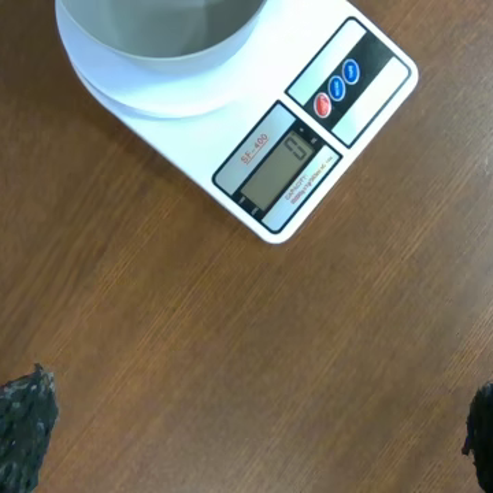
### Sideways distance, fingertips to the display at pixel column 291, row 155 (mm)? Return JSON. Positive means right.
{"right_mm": 14}

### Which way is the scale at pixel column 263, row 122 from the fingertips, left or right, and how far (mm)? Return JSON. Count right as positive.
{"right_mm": -3}

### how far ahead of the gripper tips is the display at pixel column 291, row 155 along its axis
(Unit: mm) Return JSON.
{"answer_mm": 211}

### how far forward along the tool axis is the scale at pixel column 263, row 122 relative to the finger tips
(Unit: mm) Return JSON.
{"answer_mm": 218}

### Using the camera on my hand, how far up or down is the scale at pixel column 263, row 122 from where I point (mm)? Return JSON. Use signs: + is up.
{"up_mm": 19}

